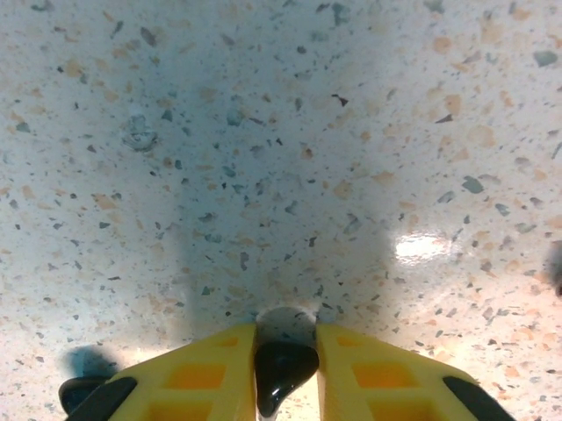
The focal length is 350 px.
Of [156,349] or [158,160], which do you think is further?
[156,349]

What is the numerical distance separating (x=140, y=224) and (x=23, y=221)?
0.030m

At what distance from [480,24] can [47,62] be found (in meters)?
0.084

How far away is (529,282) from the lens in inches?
3.25

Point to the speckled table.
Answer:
(281, 132)

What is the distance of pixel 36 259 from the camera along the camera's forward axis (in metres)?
0.087

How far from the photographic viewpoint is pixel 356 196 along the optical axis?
3.01 inches

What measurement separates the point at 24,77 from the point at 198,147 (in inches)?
1.49

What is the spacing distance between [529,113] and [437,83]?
0.020 meters

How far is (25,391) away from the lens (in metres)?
0.106

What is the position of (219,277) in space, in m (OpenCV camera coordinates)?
(-0.016, 0.016, 0.086)

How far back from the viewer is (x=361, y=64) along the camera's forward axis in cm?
6.6

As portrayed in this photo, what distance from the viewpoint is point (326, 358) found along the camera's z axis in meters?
0.073

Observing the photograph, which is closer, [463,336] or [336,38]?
[336,38]

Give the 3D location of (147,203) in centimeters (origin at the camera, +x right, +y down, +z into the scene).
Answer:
(-3.1, -0.2, 8.0)

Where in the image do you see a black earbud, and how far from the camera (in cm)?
[282, 368], 8.7 cm

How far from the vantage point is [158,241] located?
0.273 feet

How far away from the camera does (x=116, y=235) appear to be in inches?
3.28
